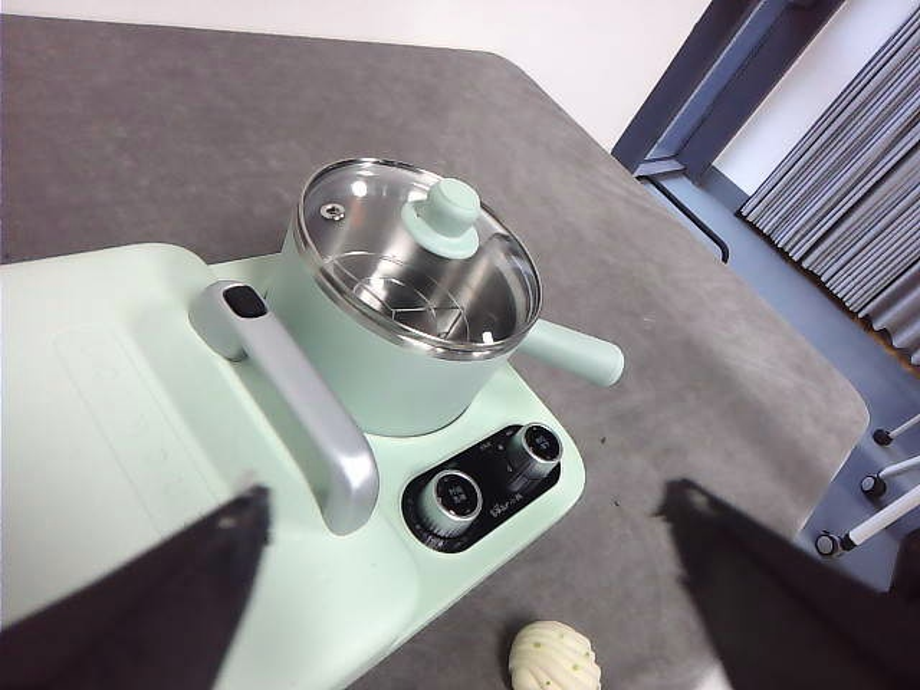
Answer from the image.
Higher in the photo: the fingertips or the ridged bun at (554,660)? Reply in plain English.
In the photo, the fingertips appear higher than the ridged bun at (554,660).

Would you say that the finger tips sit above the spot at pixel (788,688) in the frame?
Yes.

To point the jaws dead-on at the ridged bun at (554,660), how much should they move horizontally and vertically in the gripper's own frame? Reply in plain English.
Shift 4.7 centimeters right and 23.5 centimeters down.

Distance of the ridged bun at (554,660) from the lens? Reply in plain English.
Maybe 38.2 centimeters.

